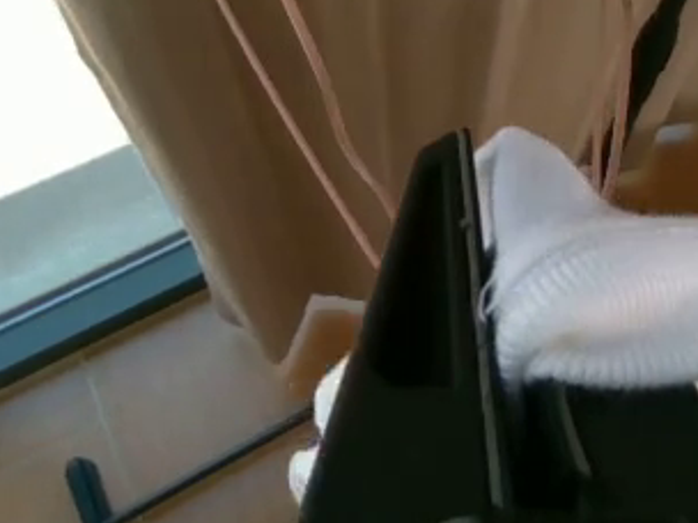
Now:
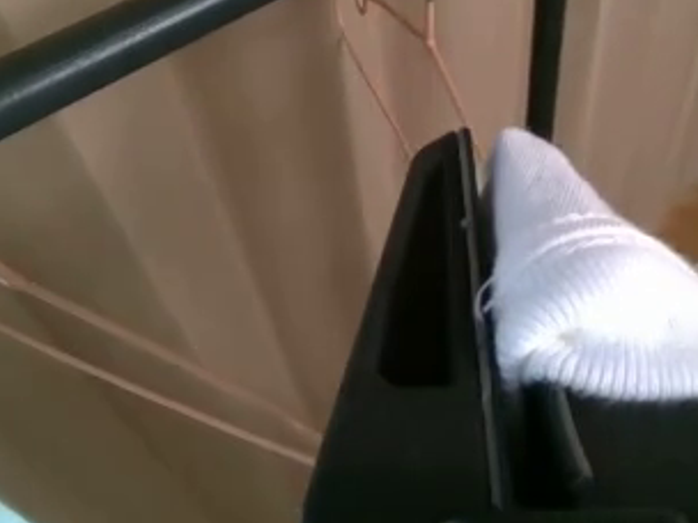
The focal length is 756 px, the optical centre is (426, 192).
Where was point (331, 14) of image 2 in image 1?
out of view
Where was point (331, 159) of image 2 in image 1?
out of view
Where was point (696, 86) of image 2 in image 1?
out of view
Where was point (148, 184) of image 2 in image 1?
out of view
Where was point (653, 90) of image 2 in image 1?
out of view
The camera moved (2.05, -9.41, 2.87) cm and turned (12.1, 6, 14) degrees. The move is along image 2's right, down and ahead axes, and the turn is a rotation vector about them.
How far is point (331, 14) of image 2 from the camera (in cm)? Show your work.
In image 1: out of view, so can't triangulate
Depth by eye ≈ 64.4 cm
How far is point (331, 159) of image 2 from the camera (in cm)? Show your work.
In image 1: out of view, so can't triangulate
Depth by eye ≈ 75.7 cm
